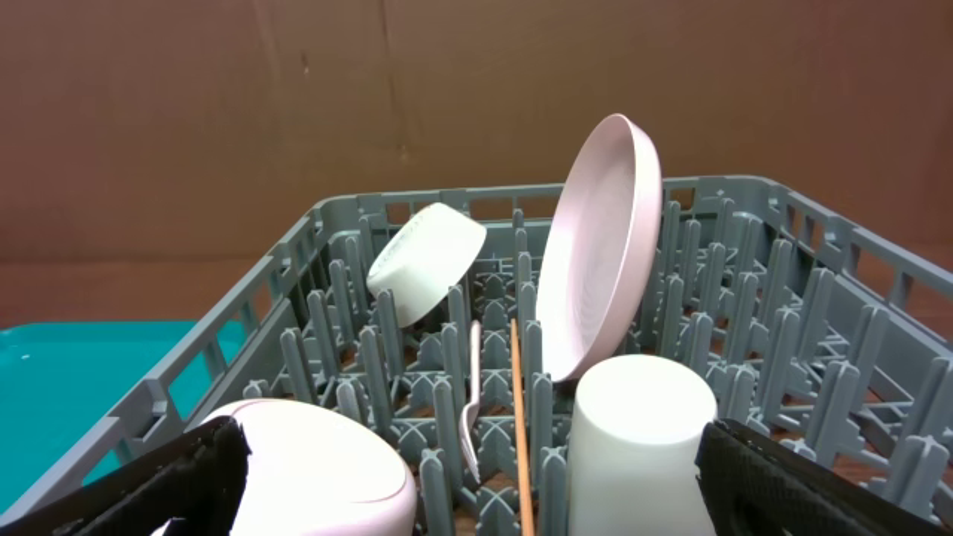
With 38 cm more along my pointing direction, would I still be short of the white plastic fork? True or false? False
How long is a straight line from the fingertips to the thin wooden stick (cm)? Approx. 18.9 cm
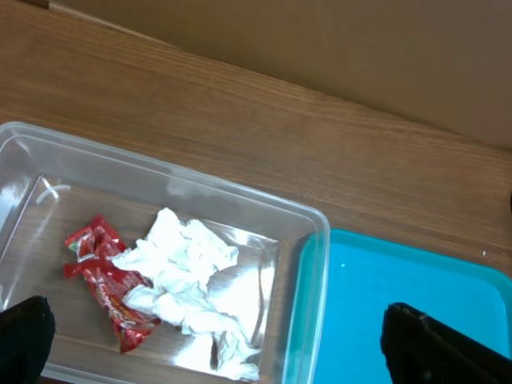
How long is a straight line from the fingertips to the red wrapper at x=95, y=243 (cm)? Approx. 28.6 cm
